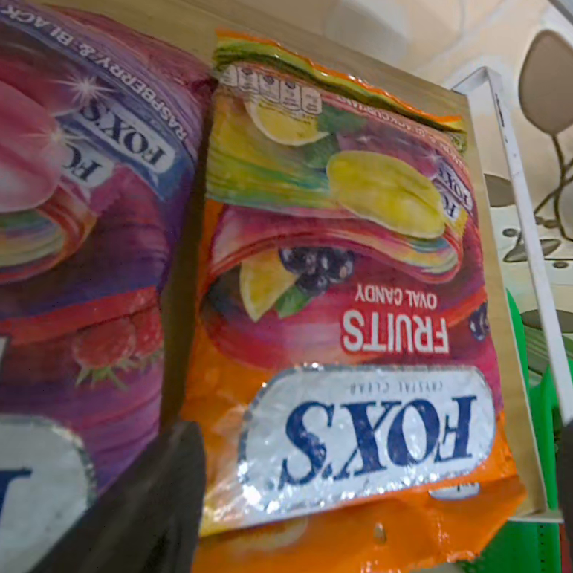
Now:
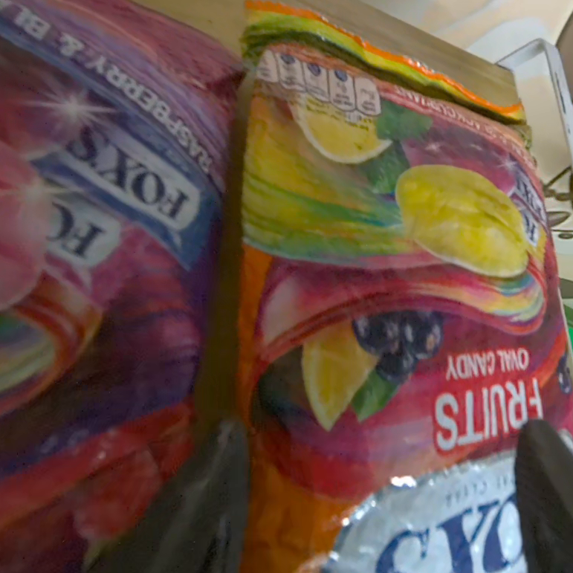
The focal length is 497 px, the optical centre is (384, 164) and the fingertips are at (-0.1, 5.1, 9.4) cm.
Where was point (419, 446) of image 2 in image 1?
[327, 343]
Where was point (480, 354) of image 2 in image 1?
[388, 289]
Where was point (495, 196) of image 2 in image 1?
[415, 178]
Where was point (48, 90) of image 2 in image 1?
[70, 75]
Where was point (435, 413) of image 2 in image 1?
[343, 322]
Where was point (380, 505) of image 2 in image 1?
[292, 378]
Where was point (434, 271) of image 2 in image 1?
[351, 223]
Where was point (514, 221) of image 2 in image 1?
[433, 199]
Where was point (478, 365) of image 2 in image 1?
[386, 296]
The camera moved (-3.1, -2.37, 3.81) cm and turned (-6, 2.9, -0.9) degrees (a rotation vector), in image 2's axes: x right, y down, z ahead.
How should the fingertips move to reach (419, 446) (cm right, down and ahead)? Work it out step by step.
Match in image 1: (327, 343)
Lens distortion: small
With the camera's turn undone = (327, 343) rotated by (6, -2.9, 0.9) degrees = (301, 286)
Parallax in y = 286 − 446 = -160 px
Pixels from centre = 286 − 164 = 122 px
Depth = (focal length × move down − pixels from centre × move ahead) ÷ parallax = (497 × (-2.37) − 122 × 3.81) ÷ (-160) = (-1177.89 − 464.82) ÷ (-160) = -1642.71 ÷ (-160) = 10.3 cm
Right of the camera ≈ 0.7 cm
Down from the camera ≈ 5.5 cm
Offset = (right, down, depth) − fingertips = (0.7, 5.5, 10.3) − (-0.1, 5.1, 9.4) = (0.8, 0.4, 0.9) cm
Between the fingers? maybe
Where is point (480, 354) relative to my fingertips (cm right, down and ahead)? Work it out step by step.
Match in image 1: (388, 289)
Lens distortion: small
With the camera's turn undone = (388, 289) rotated by (6, -2.9, 0.9) degrees = (361, 235)
Parallax in x = 361 − 480 = -119 px
Pixels from centre = 361 − 384 = -23 px
Depth = (focal length × move right − pixels from centre × move ahead) ÷ parallax = (497 × (-3.1) − (-23) × 3.81) ÷ (-119) = (-1540.7 − (-87.63)) ÷ (-119) = -1453.07 ÷ (-119) = 12.2 cm
Right of the camera ≈ 2.4 cm
Down from the camera ≈ 4.4 cm
Offset = (right, down, depth) − fingertips = (2.4, 4.4, 12.2) − (-0.1, 5.1, 9.4) = (2.5, -0.7, 2.8) cm
Between the fingers? no
